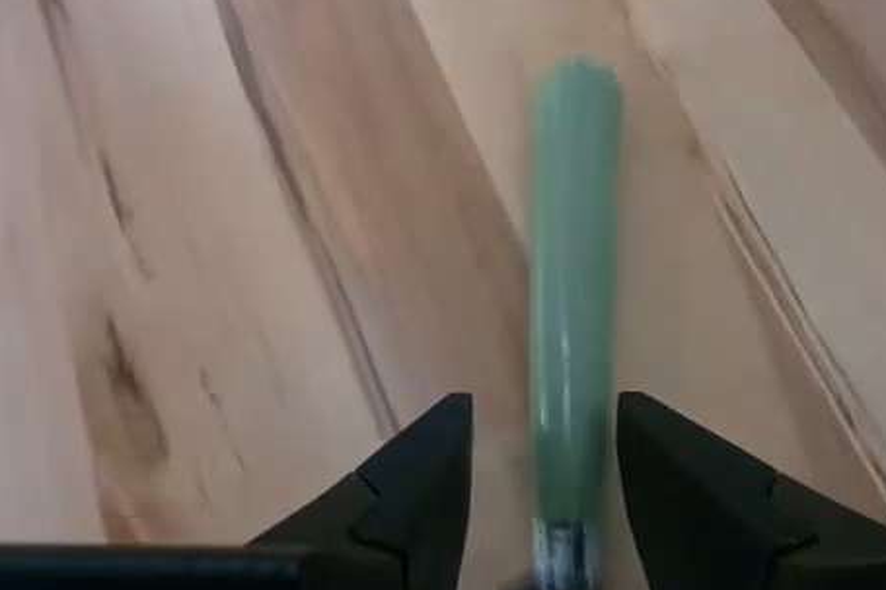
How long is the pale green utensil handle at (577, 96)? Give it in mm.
79 mm

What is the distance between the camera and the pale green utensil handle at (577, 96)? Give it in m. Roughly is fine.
0.11 m

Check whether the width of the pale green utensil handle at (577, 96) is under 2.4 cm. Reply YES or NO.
YES

